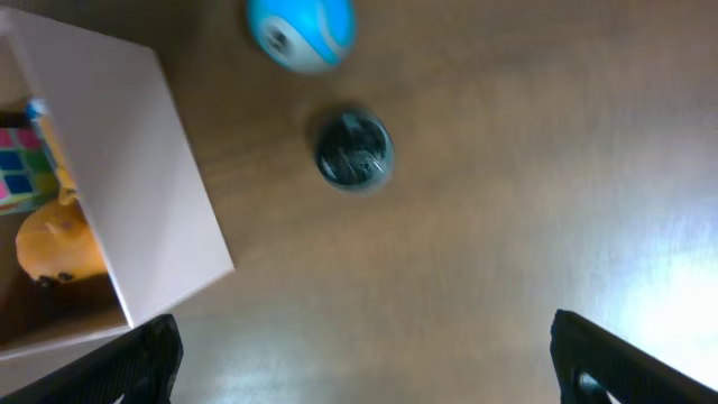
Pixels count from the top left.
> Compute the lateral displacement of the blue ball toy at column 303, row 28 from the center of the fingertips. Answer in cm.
The arm's lateral step to align the jaws with the blue ball toy at column 303, row 28 is 3.0 centimetres to the left.
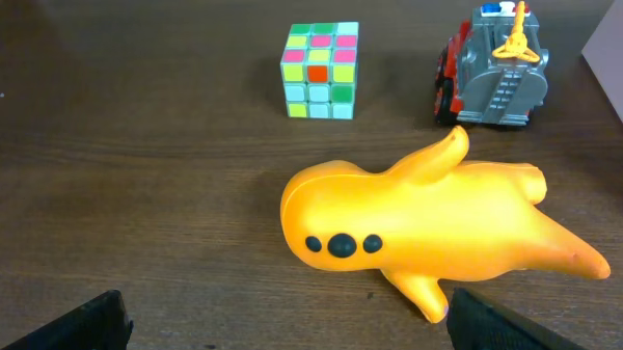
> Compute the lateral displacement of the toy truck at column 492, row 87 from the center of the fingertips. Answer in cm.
The arm's lateral step to align the jaws with the toy truck at column 492, row 87 is 13.0 centimetres to the right.
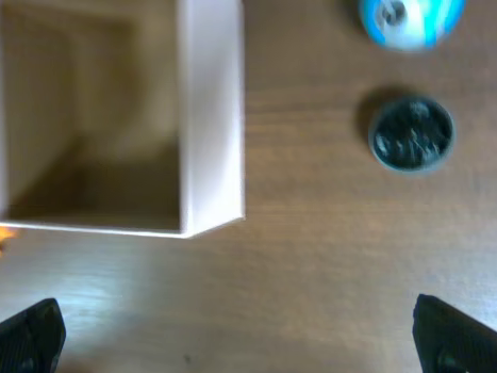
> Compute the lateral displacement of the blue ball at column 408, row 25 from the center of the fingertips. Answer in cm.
The arm's lateral step to align the jaws with the blue ball at column 408, row 25 is 10.8 centimetres to the right.
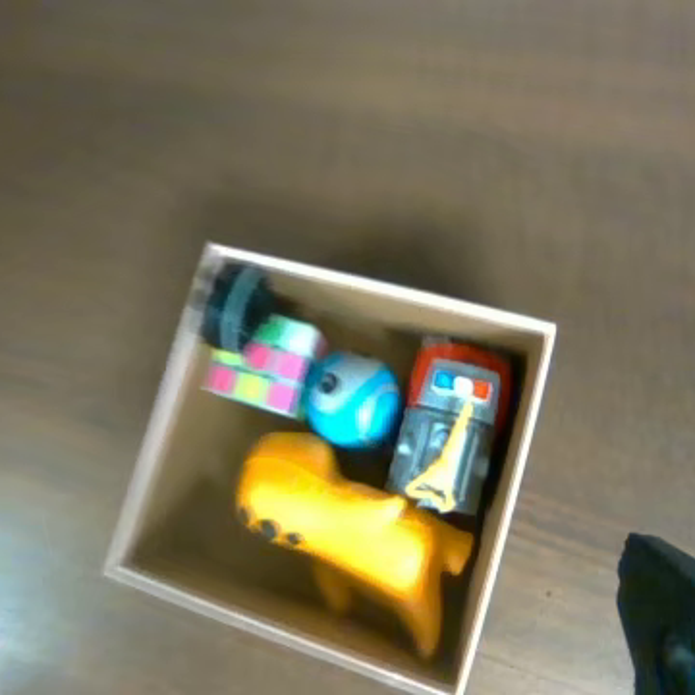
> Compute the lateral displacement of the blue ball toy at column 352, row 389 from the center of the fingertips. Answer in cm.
The arm's lateral step to align the jaws with the blue ball toy at column 352, row 389 is 3.8 centimetres to the right.
